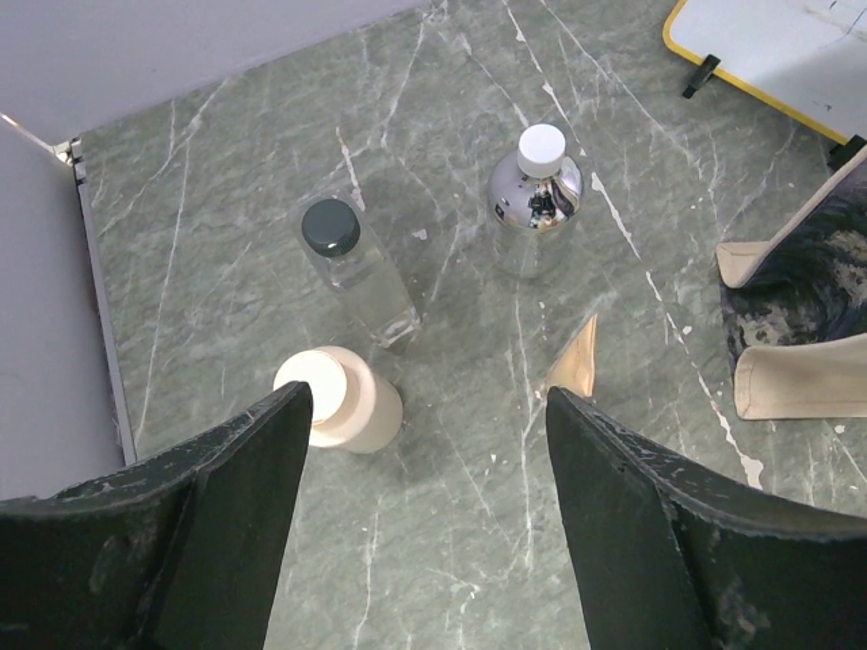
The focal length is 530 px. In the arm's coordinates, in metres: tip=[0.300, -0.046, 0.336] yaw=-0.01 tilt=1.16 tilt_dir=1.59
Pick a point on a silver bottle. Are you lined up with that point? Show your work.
Silver bottle: pixel (537, 183)
Spot straight below the gripper: (471, 457)
Gap right in the picture ≈ 0.054 m
Gap up in the picture ≈ 0.179 m
Picture right, in the arm's axes = (cos(yaw), sin(yaw)) = (cos(-0.01), sin(-0.01)) = (1.000, -0.010)
Picture up, in the arm's axes = (-sin(yaw), cos(yaw)) = (0.010, 1.000)
Move = gap right * picture right + gap up * picture up = 0.054 * (1.000, -0.010) + 0.179 * (0.010, 1.000) = (0.056, 0.178) m
Goal = tip + move = (0.300, -0.046) + (0.056, 0.178) = (0.356, 0.132) m
Length of the move = sqrt(0.056^2 + 0.178^2) = 0.187 m
Lined up (within 0.02 m)? 0.187 >= 0.02, so no
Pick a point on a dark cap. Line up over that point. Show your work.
Dark cap: pixel (329, 224)
Spot straight below the gripper: (471, 457)
Gap right in the picture ≈ -0.079 m
Gap up in the picture ≈ 0.132 m
Picture right, in the arm's axes = (cos(yaw), sin(yaw)) = (cos(-0.01), sin(-0.01)) = (1.000, -0.010)
Picture up, in the arm's axes = (-sin(yaw), cos(yaw)) = (0.010, 1.000)
Move = gap right * picture right + gap up * picture up = -0.079 * (1.000, -0.010) + 0.132 * (0.010, 1.000) = (-0.078, 0.133) m
Goal = tip + move = (0.300, -0.046) + (-0.078, 0.133) = (0.222, 0.087) m
Length of the move = sqrt((-0.078)^2 + 0.133^2) = 0.154 m
Already lined up (within 0.02 m)? 0.154 >= 0.02, so no
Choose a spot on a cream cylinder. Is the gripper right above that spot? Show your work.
Cream cylinder: pixel (356, 405)
Spot straight below the gripper: (471, 457)
Gap right in the picture ≈ -0.071 m
Gap up in the picture ≈ 0.027 m
Picture right, in the arm's axes = (cos(yaw), sin(yaw)) = (cos(-0.01), sin(-0.01)) = (1.000, -0.010)
Picture up, in the arm's axes = (-sin(yaw), cos(yaw)) = (0.010, 1.000)
Move = gap right * picture right + gap up * picture up = -0.071 * (1.000, -0.010) + 0.027 * (0.010, 1.000) = (-0.071, 0.028) m
Goal = tip + move = (0.300, -0.046) + (-0.071, 0.028) = (0.229, -0.018) m
Length of the move = sqrt((-0.071)^2 + 0.028^2) = 0.076 m
Lined up (within 0.02 m)? 0.076 >= 0.02, so no
